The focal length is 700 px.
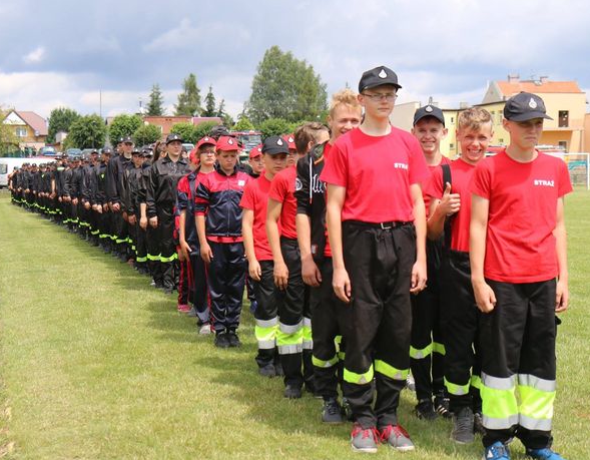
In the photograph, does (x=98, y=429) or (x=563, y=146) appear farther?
(x=563, y=146)

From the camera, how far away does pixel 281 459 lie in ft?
14.7

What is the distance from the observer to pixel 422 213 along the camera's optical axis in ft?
15.1

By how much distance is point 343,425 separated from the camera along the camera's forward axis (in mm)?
5142

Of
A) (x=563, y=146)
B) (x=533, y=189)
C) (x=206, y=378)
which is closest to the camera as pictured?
(x=533, y=189)

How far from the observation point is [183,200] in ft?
28.2

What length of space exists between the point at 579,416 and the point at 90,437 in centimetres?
356

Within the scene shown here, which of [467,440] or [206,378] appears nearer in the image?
[467,440]

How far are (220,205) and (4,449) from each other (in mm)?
3441

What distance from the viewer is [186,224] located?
341 inches

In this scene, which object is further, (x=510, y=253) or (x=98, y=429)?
(x=98, y=429)

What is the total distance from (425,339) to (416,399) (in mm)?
721

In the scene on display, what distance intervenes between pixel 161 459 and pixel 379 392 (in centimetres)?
149

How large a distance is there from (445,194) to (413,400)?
1.91 metres

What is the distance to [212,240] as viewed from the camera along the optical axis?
748 cm

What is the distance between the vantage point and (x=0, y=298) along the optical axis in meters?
10.6

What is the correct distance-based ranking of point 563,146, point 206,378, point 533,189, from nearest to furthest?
point 533,189 → point 206,378 → point 563,146

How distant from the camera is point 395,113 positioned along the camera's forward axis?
224ft

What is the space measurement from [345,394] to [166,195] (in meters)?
6.41

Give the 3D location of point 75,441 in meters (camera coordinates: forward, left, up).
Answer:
(4.88, 1.52, -1.47)

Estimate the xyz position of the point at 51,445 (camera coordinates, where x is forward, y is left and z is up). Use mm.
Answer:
(4818, 1669, -1477)

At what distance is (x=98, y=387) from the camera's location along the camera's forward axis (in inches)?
241

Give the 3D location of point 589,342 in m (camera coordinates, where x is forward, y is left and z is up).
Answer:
(7.37, -3.08, -1.17)
